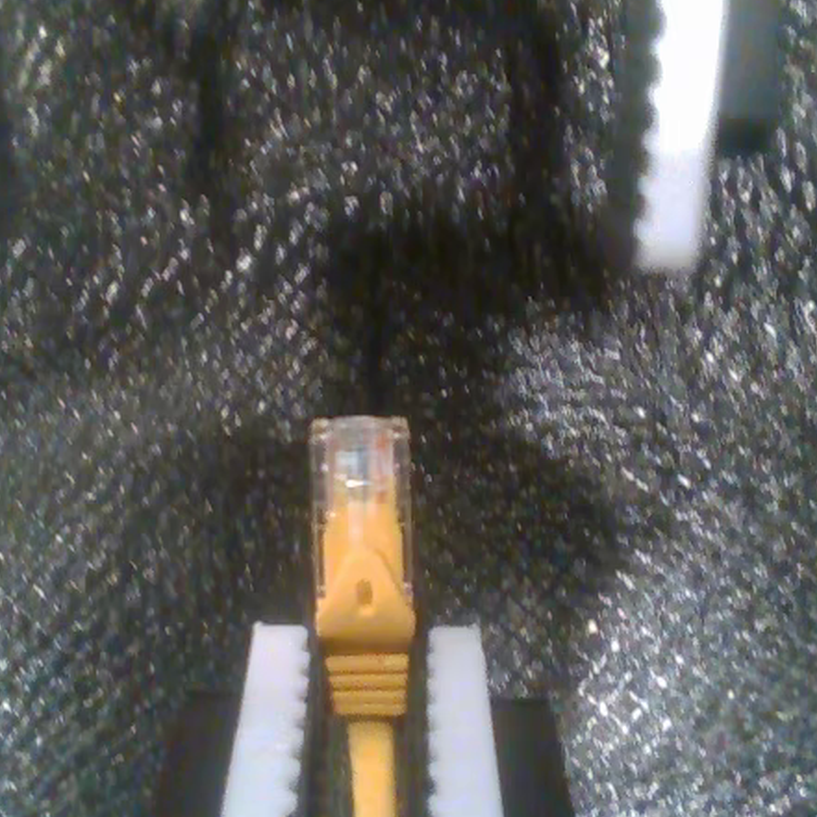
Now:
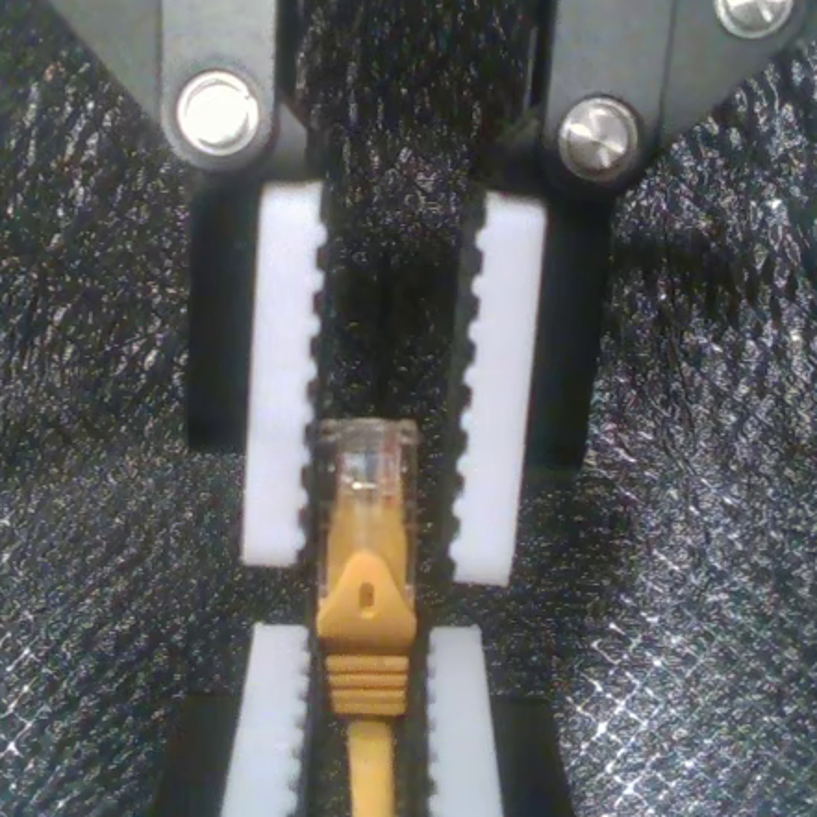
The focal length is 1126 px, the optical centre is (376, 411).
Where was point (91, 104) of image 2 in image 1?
[44, 32]
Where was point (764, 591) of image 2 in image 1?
[733, 508]
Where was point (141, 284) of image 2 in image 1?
[100, 214]
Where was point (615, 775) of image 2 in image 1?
[587, 694]
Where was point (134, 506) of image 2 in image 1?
[100, 441]
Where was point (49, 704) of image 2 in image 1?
[22, 642]
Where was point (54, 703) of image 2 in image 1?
[27, 640]
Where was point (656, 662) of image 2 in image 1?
[626, 581]
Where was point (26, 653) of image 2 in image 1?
out of view
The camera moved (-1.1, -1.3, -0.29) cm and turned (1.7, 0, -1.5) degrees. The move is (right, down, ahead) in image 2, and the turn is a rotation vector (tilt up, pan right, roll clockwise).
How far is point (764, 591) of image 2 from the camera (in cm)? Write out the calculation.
In image 1: (733, 508)
Lens distortion: small
Without the rotation = (733, 508) rotated by (-1.7, 0, 1.5) degrees = (731, 551)
Parallax in y = 551 - 591 = -40 px
Pixels from centre = 551 - 411 = 140 px
Depth = (focal length * move down - pixels from centre * move ahead) / parallax = (1126 * (-1.3) - 140 * (-0.29)) / (-40) = (-1463.8 - (-40.6)) / (-40) = -1423.2 / (-40) = 35.6 cm
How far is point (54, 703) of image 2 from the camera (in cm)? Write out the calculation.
In image 1: (27, 640)
Lens distortion: small
Without the rotation = (27, 640) rotated by (-1.7, 0, 1.5) degrees = (18, 666)
Parallax in y = 666 - 703 = -37 px
Pixels from centre = 666 - 411 = 255 px
Depth = (focal length * move down - pixels from centre * move ahead) / parallax = (1126 * (-1.3) - 255 * (-0.29)) / (-37) = (-1463.8 - (-73.95)) / (-37) = -1389.85 / (-37) = 37.6 cm
